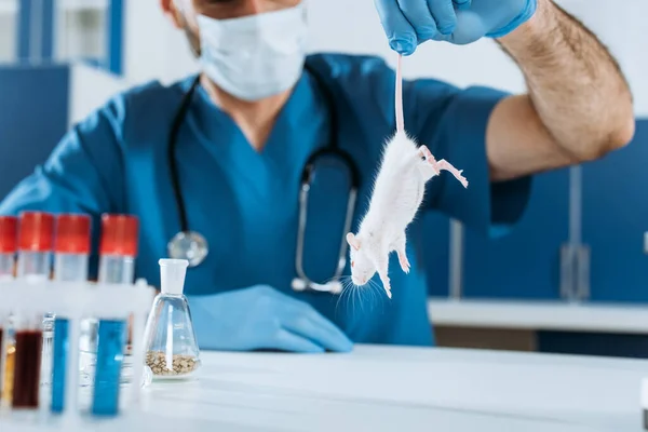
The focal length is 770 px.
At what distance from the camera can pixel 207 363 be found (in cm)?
75

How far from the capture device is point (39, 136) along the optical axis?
1.76 metres

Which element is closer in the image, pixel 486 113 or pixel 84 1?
pixel 486 113

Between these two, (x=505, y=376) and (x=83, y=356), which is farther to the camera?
(x=505, y=376)

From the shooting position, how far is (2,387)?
47 cm

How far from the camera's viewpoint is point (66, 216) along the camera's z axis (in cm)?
49

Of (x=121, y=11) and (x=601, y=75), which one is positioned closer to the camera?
(x=601, y=75)

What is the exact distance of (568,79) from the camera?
95 cm

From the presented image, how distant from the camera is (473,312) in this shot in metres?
1.64

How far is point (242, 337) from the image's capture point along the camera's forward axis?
0.87 meters

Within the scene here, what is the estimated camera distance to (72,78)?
1.75m

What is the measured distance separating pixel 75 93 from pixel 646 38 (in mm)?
1382

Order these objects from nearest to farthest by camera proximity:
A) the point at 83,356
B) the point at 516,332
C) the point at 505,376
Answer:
the point at 83,356 → the point at 505,376 → the point at 516,332

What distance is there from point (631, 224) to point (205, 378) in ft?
4.91

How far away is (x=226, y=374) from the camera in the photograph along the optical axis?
67cm

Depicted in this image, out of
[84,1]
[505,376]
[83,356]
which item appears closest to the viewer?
[83,356]

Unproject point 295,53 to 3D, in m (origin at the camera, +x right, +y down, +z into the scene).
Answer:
(-0.04, -0.25, 1.16)

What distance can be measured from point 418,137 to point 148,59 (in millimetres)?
1393

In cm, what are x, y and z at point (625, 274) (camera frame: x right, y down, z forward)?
(73, 14, 187)

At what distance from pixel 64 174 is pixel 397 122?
733 mm

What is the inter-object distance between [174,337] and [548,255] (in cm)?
146

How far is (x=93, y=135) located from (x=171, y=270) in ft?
2.20

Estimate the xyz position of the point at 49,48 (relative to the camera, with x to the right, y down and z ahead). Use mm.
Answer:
(-777, -474, 2178)
